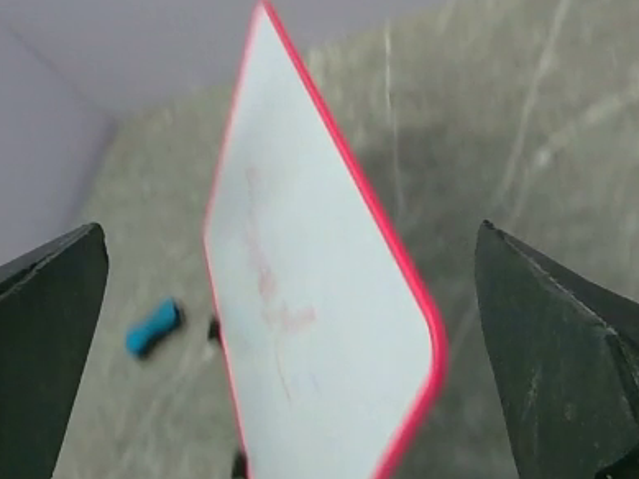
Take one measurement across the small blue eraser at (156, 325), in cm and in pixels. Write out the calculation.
Actual size ≈ 7.5 cm
Endpoints: (128, 350), (178, 307)
Apparent size = √((178 − 128)² + (350 − 307)²) = 66 px
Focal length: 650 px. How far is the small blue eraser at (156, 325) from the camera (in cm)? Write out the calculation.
Depth = focal length × actual size ÷ apparent size = 650 × 7.5 ÷ 66 = 73.9 cm
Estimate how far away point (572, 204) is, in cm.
52.8
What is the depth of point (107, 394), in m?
0.724
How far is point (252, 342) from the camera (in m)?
0.545
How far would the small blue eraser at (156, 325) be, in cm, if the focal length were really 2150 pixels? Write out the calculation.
Depth = focal length × actual size ÷ apparent size = 2150 × 7.5 ÷ 66 = 244.3 cm
